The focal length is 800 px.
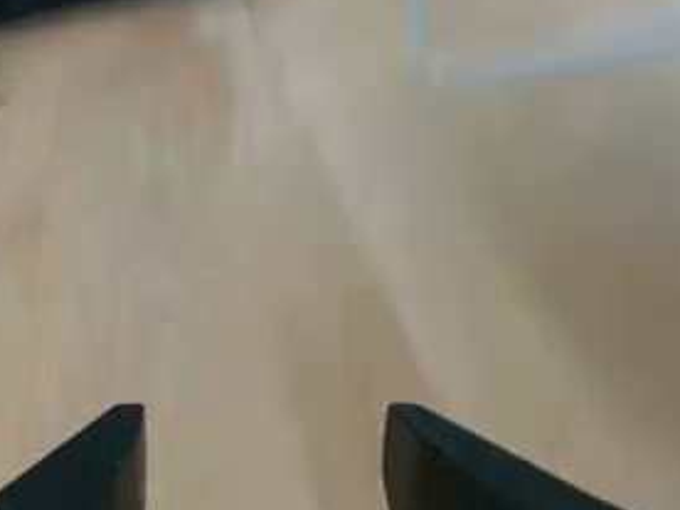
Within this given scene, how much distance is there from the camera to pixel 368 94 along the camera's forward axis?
0.464 m

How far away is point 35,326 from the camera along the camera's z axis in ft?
1.035

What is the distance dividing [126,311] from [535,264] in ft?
0.530

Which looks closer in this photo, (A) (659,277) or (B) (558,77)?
(A) (659,277)

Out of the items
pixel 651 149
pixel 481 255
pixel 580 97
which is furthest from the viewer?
pixel 580 97

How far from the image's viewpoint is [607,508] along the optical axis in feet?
0.258

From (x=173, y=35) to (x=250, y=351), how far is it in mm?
361

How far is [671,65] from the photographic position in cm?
45.7

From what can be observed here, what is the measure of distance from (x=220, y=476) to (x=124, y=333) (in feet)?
0.282

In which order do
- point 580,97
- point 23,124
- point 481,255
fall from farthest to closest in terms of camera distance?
point 23,124 → point 580,97 → point 481,255

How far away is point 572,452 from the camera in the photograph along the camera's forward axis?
250mm

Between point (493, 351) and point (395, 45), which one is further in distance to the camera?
point (395, 45)

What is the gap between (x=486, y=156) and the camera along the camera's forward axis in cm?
39.7

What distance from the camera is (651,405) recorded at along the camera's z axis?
0.265 metres

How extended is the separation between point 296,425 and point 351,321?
0.055 metres

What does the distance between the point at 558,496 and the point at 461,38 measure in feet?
1.519

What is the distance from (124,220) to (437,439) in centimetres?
30.8

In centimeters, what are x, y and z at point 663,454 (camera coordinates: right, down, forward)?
(9.1, 5.8, 24.8)

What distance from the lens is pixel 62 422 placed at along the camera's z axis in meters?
0.269

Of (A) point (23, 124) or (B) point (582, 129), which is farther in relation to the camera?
(A) point (23, 124)

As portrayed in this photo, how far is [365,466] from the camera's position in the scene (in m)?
0.249

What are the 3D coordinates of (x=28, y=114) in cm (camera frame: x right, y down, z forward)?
(-20.0, -9.1, 49.3)

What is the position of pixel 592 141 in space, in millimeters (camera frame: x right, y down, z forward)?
(113, -51, 399)
